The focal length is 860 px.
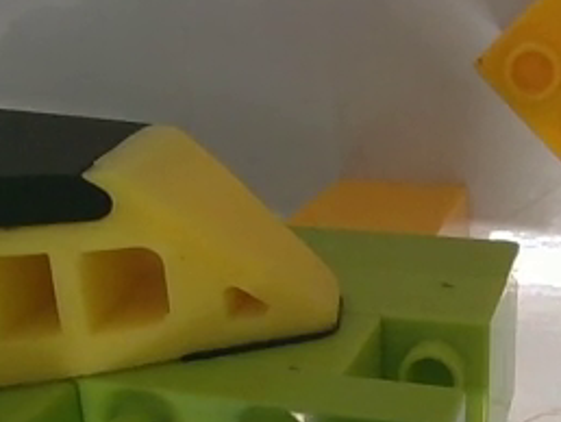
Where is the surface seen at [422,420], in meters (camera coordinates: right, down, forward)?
(0.016, 0.024, 0.095)

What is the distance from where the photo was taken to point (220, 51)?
7.97 inches

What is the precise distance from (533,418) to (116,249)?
13.6 centimetres

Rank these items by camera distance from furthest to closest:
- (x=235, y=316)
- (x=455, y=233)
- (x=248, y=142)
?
(x=248, y=142) → (x=455, y=233) → (x=235, y=316)

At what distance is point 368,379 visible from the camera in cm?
11.4

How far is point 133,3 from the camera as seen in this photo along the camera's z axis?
0.677ft

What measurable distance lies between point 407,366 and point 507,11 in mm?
91

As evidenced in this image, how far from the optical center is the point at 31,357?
105 mm

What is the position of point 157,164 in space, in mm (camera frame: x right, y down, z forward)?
(-15, -6, 115)

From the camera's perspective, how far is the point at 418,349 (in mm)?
117

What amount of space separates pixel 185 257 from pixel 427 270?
4.3 cm

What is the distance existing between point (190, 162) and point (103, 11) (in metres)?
0.10

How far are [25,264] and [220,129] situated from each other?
0.11 m

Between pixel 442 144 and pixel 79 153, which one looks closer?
pixel 79 153

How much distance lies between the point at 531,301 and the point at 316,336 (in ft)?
0.32

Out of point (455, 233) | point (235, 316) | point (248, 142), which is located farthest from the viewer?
point (248, 142)

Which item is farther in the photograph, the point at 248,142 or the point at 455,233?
the point at 248,142

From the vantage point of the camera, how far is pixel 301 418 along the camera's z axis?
97 mm

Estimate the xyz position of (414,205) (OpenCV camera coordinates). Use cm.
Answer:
(2.9, -0.1, 18.4)

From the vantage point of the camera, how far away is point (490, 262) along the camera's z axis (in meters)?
0.13

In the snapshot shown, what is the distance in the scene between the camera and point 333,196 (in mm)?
194

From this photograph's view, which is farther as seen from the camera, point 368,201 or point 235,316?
point 368,201

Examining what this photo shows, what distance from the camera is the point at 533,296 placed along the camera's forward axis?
19.5 cm
